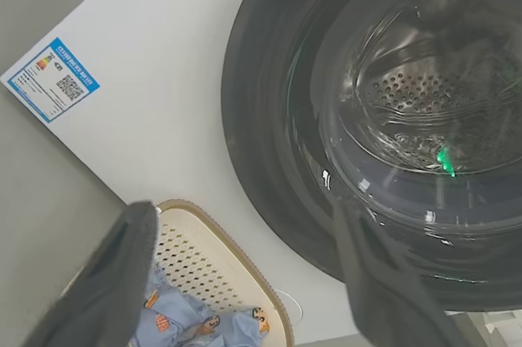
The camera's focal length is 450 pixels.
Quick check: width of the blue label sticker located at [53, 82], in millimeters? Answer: 66
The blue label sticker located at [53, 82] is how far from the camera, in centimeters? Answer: 50
